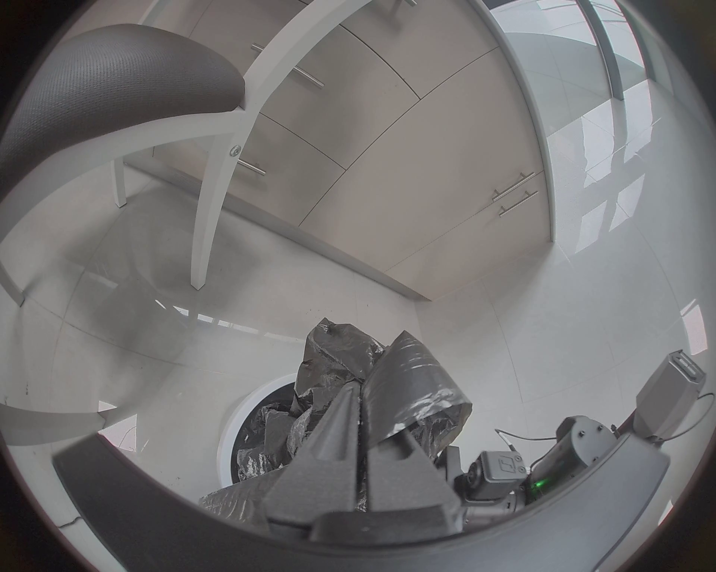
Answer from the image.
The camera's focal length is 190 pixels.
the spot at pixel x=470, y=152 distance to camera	14.3 inches
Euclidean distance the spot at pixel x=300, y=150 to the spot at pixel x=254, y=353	18.6 inches
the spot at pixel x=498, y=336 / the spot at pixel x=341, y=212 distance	31.5 inches
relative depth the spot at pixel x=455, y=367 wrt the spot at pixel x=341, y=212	11.6 inches
